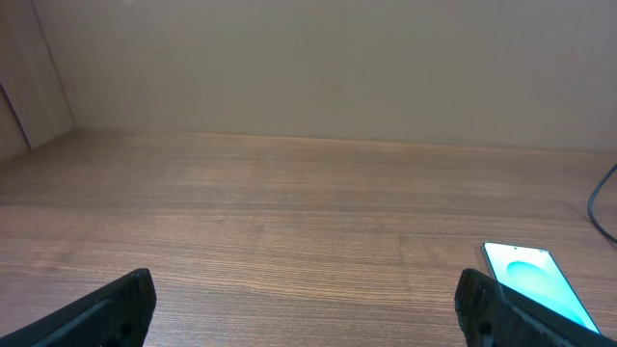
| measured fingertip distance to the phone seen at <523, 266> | 333 millimeters |
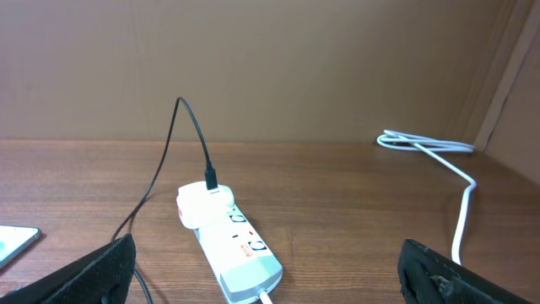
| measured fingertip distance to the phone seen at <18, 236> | 401 millimeters |
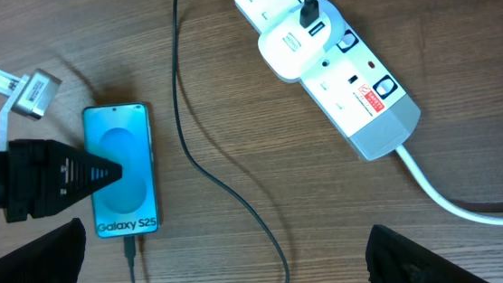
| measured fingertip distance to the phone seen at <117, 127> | 257 millimeters |
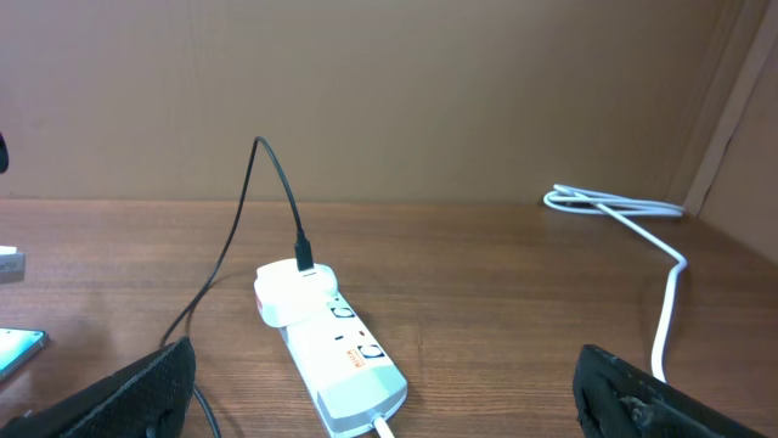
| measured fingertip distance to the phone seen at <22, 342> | 390 millimeters |
